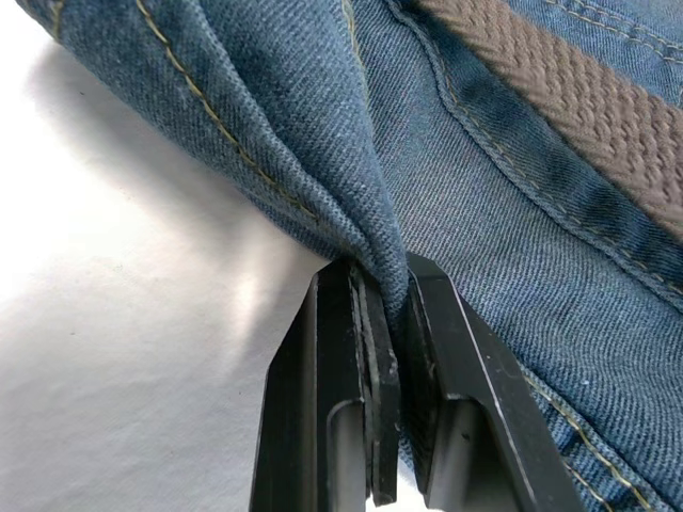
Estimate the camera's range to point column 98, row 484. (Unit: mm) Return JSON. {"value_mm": 84}
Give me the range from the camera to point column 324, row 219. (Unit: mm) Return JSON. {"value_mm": 69}
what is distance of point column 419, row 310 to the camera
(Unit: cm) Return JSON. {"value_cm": 6.6}
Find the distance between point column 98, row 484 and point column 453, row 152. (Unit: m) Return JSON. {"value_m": 0.111}
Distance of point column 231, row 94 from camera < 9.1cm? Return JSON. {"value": true}
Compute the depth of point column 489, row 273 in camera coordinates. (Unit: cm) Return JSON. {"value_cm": 9.6}
